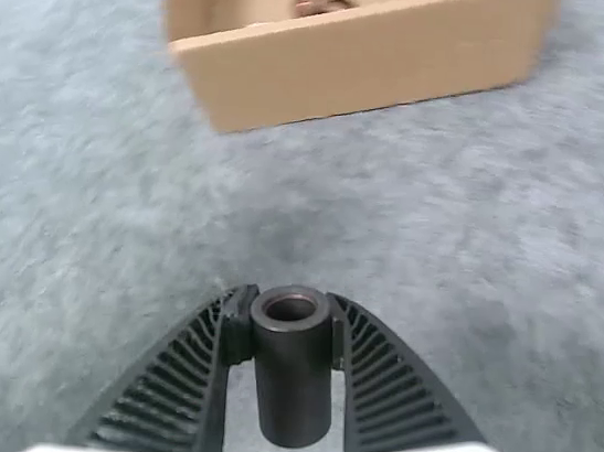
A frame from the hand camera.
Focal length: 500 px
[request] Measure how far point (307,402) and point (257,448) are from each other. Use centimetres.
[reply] Around 10.3 centimetres
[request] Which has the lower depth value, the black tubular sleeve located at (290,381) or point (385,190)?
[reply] The black tubular sleeve located at (290,381)
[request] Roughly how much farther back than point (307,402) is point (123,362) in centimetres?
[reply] Around 11.7 centimetres
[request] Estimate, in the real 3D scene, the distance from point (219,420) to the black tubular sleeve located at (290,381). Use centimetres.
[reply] Around 2.7 centimetres
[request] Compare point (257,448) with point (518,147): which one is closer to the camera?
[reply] Point (257,448)
